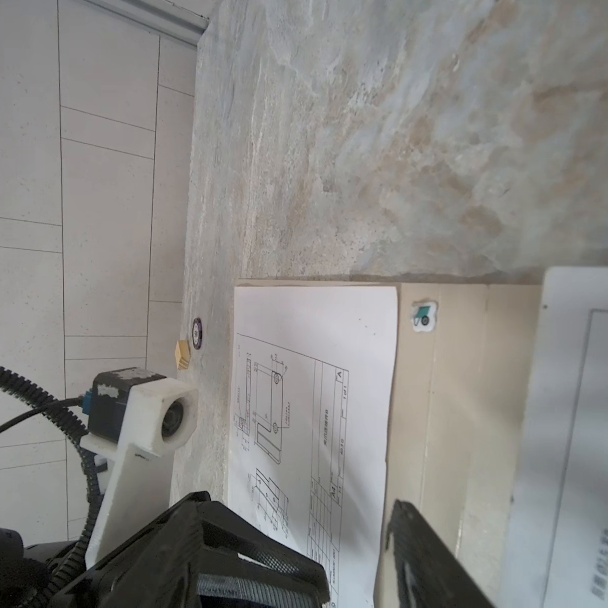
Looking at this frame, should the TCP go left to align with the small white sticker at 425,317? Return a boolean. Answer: false
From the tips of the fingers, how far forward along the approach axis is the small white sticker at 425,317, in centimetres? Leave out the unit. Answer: 6.7
